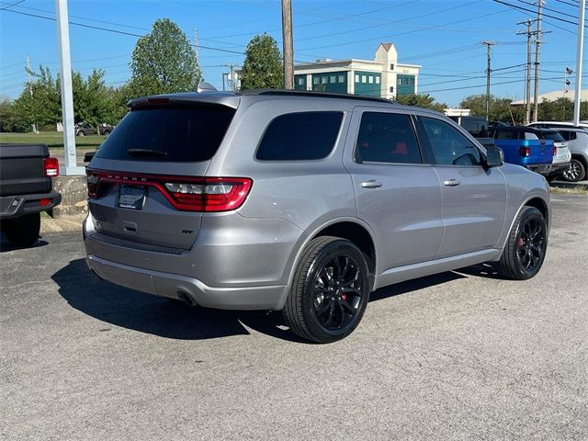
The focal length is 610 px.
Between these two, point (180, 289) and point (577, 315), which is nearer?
point (180, 289)

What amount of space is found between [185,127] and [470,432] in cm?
270

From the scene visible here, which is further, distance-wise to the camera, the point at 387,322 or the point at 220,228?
the point at 387,322

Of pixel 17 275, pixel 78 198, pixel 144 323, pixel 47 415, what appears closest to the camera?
pixel 47 415

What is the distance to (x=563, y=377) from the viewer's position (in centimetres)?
406

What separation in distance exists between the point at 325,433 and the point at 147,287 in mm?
1686

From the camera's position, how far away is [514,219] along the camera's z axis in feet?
21.2

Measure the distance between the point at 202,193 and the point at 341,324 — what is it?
154cm

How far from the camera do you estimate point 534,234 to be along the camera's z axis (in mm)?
6785

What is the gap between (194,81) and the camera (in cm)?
6319

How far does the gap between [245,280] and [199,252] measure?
37cm

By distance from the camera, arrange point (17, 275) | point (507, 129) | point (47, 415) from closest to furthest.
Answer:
point (47, 415), point (17, 275), point (507, 129)

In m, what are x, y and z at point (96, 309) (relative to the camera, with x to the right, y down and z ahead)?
(-1.77, 0.80, 5.53)

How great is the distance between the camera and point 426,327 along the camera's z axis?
5.05 metres

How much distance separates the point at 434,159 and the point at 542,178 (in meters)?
2.06

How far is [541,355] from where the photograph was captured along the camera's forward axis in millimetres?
4445

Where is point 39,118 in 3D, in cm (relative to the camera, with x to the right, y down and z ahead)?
(-2082, -837, 5019)

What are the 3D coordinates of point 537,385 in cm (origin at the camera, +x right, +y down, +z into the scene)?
(155, 105, 392)

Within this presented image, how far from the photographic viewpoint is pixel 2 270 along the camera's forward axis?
702cm

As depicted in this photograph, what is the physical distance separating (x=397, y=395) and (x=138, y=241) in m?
2.06

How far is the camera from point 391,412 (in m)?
3.54

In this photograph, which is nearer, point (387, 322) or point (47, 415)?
point (47, 415)

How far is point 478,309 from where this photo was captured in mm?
5594
